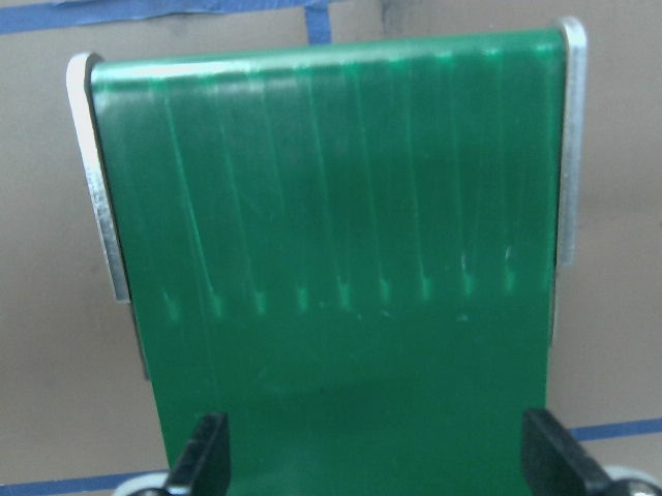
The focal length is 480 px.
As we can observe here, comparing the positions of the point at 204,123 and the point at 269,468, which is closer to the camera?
the point at 204,123

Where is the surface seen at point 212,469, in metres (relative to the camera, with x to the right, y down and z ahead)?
(-0.032, 0.058, 0.124)

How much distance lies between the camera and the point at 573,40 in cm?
14.9

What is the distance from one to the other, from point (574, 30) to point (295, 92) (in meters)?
0.090

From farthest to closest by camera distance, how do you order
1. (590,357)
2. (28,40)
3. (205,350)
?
(590,357), (28,40), (205,350)

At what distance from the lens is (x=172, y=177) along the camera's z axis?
0.513ft

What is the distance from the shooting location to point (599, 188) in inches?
9.21

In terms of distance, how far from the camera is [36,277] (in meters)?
0.237

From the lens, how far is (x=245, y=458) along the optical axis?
0.186 metres

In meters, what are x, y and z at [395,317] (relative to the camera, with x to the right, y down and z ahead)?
(0.021, 0.026, 0.173)

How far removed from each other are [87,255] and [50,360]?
63mm

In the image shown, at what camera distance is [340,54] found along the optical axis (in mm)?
151

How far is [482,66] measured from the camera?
150 mm

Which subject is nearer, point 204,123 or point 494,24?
point 204,123

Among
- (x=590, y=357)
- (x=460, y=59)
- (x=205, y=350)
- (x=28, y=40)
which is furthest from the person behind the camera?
(x=590, y=357)

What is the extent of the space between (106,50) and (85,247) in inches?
3.66

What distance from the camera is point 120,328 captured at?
9.69 inches

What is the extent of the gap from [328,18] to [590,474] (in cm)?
19.2

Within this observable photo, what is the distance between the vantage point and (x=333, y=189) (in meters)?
0.159

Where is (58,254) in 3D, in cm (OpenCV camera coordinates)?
(-13.7, 0.5, 23.4)

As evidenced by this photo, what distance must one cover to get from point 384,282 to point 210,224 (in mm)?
63

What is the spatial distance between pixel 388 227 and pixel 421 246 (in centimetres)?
1.4

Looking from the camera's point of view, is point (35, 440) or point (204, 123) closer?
point (204, 123)
